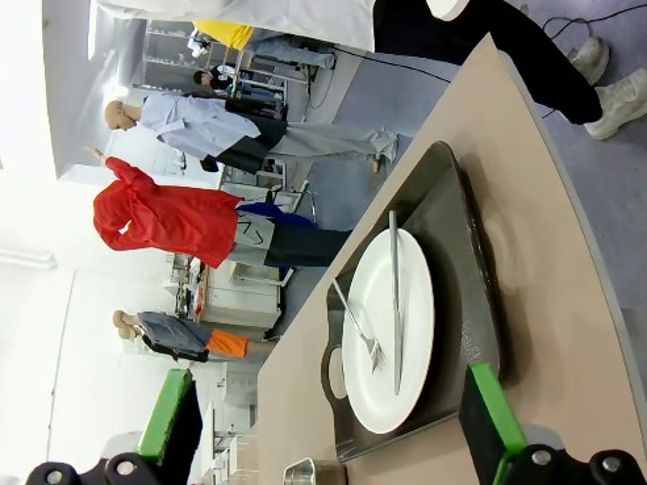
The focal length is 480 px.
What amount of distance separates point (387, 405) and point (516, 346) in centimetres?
22.3

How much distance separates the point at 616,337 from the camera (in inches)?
11.13

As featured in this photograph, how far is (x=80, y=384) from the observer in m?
4.753

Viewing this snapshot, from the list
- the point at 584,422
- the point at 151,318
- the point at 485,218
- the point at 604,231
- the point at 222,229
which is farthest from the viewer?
the point at 151,318

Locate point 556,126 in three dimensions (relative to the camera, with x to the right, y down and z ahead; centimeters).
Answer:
(82.0, -41.4, 151.1)

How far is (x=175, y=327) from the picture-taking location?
452.3 cm

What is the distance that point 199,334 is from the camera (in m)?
4.653

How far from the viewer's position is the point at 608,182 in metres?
1.265

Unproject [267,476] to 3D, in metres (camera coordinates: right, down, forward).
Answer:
(-0.144, 0.587, 1.096)

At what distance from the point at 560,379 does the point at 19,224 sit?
5877mm

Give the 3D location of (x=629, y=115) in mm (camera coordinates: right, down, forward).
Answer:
(877, -375, 1143)

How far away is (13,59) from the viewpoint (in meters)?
3.034

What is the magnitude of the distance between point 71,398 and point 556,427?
216.62 inches

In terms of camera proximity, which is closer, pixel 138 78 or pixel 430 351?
pixel 430 351

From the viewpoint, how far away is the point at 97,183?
4709 mm

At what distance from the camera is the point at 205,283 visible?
457.6 cm

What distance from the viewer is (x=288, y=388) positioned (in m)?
1.027

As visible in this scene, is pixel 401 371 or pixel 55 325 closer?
pixel 401 371

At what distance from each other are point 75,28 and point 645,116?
12.974ft

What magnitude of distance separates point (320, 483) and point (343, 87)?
3539 mm

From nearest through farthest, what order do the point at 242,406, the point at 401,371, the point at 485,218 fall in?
the point at 485,218, the point at 401,371, the point at 242,406

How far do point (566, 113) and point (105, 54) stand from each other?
4235 mm

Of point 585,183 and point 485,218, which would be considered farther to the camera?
point 585,183
